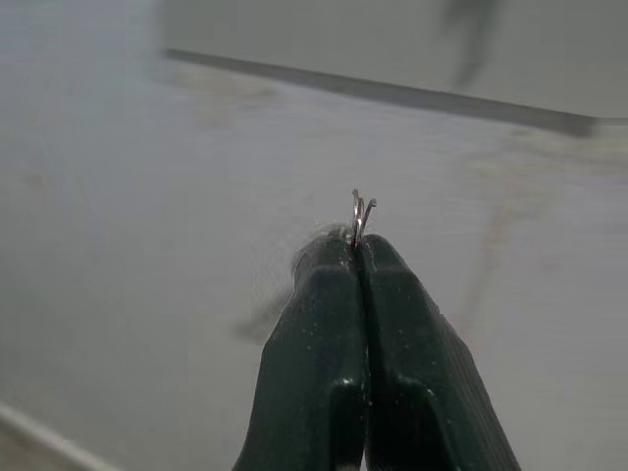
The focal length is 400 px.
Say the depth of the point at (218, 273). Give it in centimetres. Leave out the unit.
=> 38.3
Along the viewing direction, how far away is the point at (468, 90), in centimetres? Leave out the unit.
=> 23.0
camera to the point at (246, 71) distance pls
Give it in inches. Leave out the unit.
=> 11.2
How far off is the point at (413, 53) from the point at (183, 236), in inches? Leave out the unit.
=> 10.3
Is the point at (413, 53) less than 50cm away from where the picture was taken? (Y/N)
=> Y
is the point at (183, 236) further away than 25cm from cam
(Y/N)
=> Y
